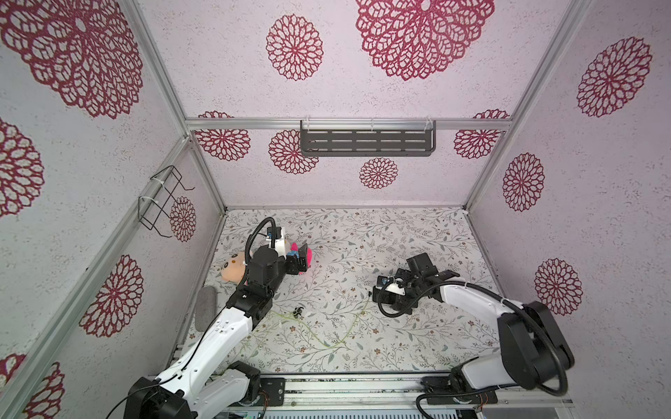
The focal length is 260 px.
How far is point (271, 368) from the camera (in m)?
0.80
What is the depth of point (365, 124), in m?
0.94
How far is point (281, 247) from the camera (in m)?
0.69
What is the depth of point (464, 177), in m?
1.16
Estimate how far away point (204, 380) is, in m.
0.46
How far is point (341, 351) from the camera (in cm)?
83.1
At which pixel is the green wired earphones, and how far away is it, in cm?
(297, 313), 89.9 cm
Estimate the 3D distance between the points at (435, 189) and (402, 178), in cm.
18.1
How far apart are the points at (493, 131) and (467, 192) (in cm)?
29.4
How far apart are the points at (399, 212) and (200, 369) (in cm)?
100.6
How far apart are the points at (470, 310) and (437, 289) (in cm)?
9.2
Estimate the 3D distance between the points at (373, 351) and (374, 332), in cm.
6.0
